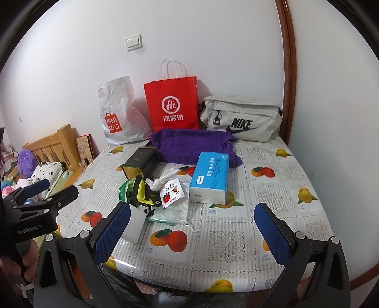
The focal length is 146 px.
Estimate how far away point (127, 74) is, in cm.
63.6
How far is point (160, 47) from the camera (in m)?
0.555
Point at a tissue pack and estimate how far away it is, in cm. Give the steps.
Position in the image: (210, 177)
Edges: (192, 176), (227, 180)
Span in pixels = √((227 − 192)² + (180 − 176)²) = 35 px
Physical span ≈ 8.8 cm
Depth = focal length × physical span ÷ span in pixels = 146 × 8.8 ÷ 35 = 36.7 cm
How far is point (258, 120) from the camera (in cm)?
55.7
